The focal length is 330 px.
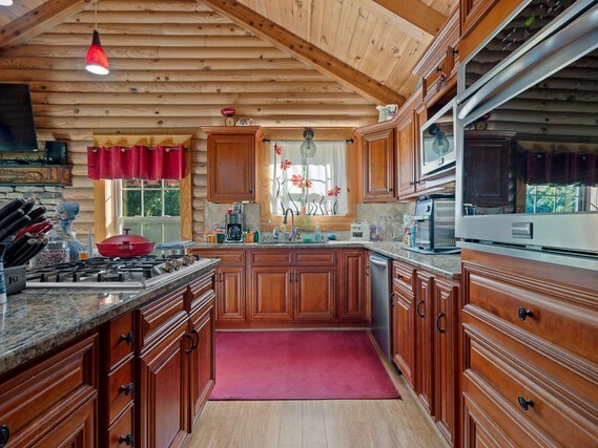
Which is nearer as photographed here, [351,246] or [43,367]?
[43,367]

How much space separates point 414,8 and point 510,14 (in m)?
2.07

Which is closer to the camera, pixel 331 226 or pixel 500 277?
pixel 500 277

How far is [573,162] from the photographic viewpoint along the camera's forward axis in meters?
0.70

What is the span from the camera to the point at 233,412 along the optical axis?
6.75ft

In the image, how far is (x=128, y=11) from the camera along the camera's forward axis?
411 cm

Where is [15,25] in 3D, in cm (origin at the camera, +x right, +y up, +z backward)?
(-346, 243, -412)

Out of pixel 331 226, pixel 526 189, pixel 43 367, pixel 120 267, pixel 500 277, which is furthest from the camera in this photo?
pixel 331 226

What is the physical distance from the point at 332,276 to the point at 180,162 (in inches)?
92.8

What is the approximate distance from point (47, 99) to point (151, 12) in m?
1.72

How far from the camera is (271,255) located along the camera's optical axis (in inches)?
139

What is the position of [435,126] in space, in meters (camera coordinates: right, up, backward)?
(0.89, 0.63, -2.08)

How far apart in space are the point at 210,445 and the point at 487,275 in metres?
1.64

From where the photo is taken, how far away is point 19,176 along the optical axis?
13.5 ft

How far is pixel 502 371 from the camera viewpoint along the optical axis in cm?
99

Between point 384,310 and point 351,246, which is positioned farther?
point 351,246

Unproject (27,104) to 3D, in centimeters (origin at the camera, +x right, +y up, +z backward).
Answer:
(-327, 145, -407)

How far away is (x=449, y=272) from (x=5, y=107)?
204 inches

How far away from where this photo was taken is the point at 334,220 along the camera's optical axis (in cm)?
417

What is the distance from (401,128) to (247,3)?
8.15 feet

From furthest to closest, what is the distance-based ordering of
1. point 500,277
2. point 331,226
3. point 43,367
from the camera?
point 331,226, point 500,277, point 43,367

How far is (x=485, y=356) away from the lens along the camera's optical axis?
109cm

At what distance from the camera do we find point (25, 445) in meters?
0.64
